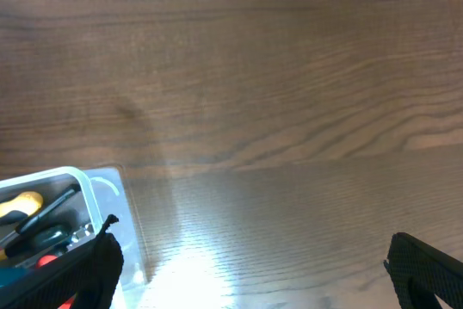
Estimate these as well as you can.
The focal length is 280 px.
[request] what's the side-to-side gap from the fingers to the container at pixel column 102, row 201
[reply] 19.0 cm to the left, roughly.
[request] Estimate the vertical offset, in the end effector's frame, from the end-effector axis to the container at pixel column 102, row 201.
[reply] The TCP, moving up or down in the tool frame to center on the container at pixel column 102, row 201, needs to go 12.9 cm down.
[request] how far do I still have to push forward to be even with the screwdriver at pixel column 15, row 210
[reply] The screwdriver at pixel column 15, row 210 is 18.6 cm ahead.
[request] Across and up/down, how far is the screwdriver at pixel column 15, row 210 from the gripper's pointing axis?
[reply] Shift 27.2 cm to the left and 11.9 cm down.
